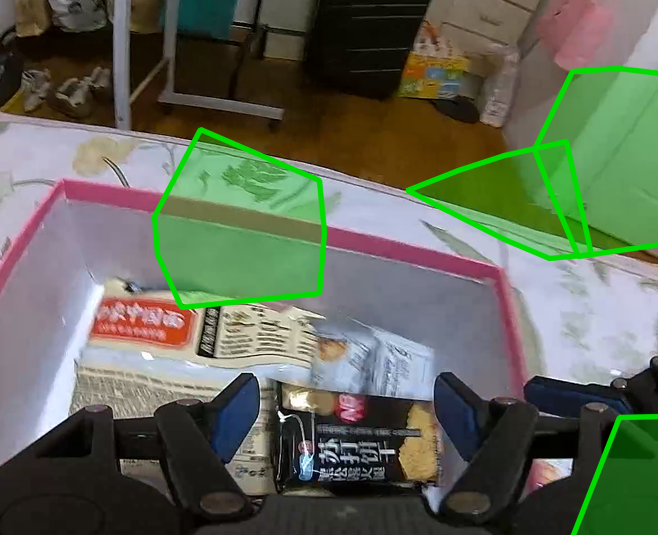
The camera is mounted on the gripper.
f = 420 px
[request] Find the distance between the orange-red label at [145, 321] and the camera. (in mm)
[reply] 250 mm
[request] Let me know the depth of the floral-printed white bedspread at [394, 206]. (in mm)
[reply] 431 mm
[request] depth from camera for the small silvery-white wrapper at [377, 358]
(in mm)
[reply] 287 mm
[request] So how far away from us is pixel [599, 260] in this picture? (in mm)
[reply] 468 mm
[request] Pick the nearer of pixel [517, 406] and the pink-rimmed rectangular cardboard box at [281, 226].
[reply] Pixel [517, 406]
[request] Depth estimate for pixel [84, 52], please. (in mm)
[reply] 1212 mm
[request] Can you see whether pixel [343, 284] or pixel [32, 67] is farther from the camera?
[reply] Pixel [32, 67]
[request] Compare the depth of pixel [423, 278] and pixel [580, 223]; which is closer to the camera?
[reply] Pixel [423, 278]
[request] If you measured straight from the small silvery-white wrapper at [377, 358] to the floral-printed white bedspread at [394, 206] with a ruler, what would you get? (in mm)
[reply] 195 mm
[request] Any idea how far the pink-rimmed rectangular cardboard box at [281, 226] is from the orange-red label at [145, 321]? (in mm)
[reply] 108 mm
